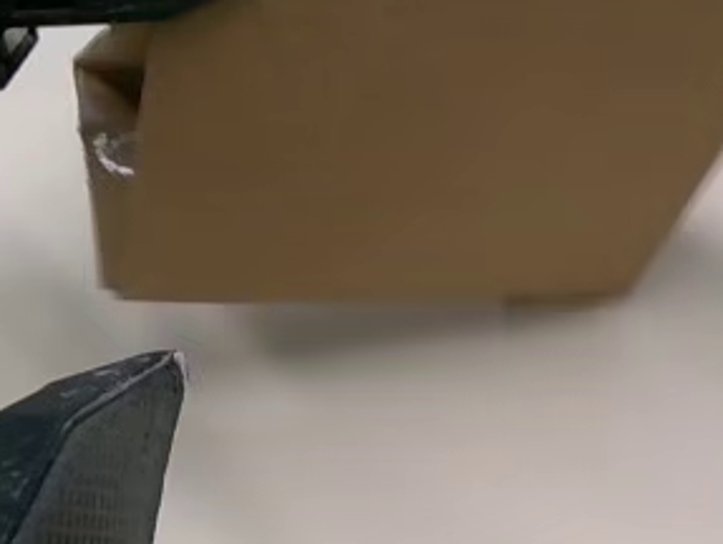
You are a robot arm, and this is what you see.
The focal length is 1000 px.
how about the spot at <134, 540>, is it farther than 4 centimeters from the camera Yes
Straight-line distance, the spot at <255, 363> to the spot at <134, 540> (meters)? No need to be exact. 0.31 meters
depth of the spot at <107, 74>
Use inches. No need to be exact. 12 inches
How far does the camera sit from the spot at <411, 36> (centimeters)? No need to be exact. 30 centimeters
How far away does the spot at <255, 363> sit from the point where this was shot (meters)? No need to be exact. 0.40 meters
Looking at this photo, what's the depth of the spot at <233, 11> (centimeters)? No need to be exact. 28 centimeters
